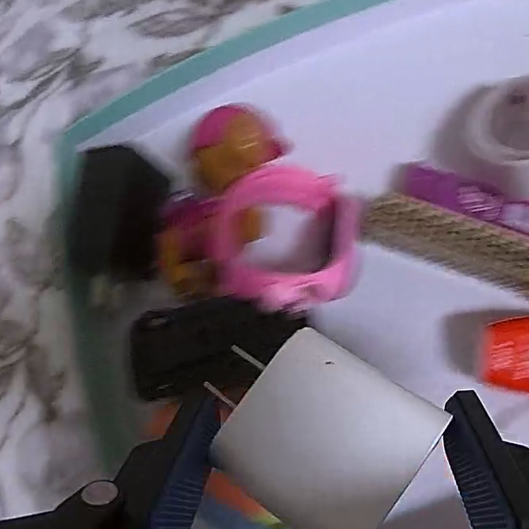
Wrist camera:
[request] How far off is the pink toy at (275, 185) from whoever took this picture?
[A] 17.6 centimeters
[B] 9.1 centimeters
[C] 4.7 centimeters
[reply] [A] 17.6 centimeters
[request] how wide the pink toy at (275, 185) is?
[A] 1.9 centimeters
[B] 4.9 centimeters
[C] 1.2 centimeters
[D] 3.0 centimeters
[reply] [B] 4.9 centimeters
